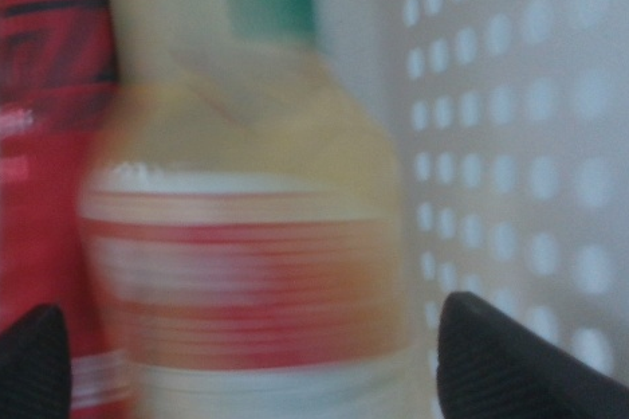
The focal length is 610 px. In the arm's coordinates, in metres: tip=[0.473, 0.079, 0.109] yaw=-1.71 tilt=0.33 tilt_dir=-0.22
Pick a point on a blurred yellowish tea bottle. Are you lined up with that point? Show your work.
Blurred yellowish tea bottle: pixel (246, 257)
Going straight down, the gripper lands at: (246, 285)
Offset right in the picture ≈ 0.001 m
Offset up in the picture ≈ 0.008 m
Picture right, in the arm's axes = (cos(yaw), sin(yaw)) = (cos(-1.71), sin(-1.71)) = (-0.139, -0.990)
Picture up, in the arm's axes = (-sin(yaw), cos(yaw)) = (0.990, -0.139)
Move = offset right × picture right + offset up × picture up = 0.001 × (-0.139, -0.990) + 0.008 × (0.990, -0.139) = (0.008, -0.002) m
New position = tip + move = (0.473, 0.079) + (0.008, -0.002) = (0.481, 0.077) m
Distance to move = √(0.008² + (-0.002)²) = 0.008 m
Lined up (within 0.02 m)? 0.008 < 0.02, so yes
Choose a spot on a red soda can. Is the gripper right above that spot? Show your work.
Red soda can: pixel (39, 136)
Going straight down, the gripper lands at: (246, 285)
Offset right in the picture ≈ -0.052 m
Offset up in the picture ≈ 0.043 m
Picture right, in the arm's axes = (cos(yaw), sin(yaw)) = (cos(-1.71), sin(-1.71)) = (-0.139, -0.990)
Picture up, in the arm's axes = (-sin(yaw), cos(yaw)) = (0.990, -0.139)
Move = offset right × picture right + offset up × picture up = -0.052 × (-0.139, -0.990) + 0.043 × (0.990, -0.139) = (0.050, 0.046) m
New position = tip + move = (0.473, 0.079) + (0.050, 0.046) = (0.523, 0.125) m
Distance to move = √(0.050² + 0.046²) = 0.068 m
Lined up (within 0.02 m)? 0.068 ≥ 0.02, so no
